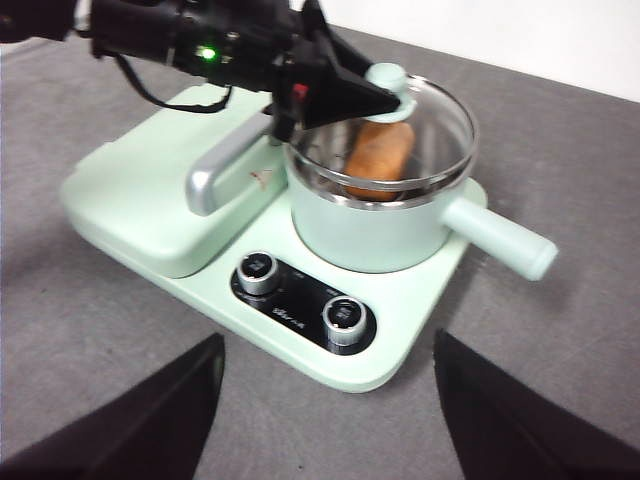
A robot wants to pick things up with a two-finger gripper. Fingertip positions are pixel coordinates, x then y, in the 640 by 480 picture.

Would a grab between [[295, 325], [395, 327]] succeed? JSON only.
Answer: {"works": true}

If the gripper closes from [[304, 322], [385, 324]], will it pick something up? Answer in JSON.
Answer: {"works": true}

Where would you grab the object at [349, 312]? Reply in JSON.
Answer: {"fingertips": [[311, 322], [380, 325]]}

